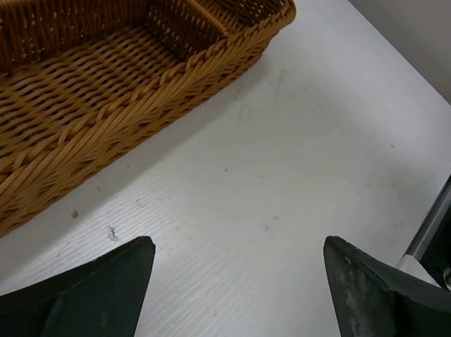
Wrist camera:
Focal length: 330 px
- left or right of the jaws: the wicker basket @ x=87, y=76
- left
- Teleop check — nudging the hand 80 mm forward, would it still be short of the wicker basket @ x=87, y=76?
- yes
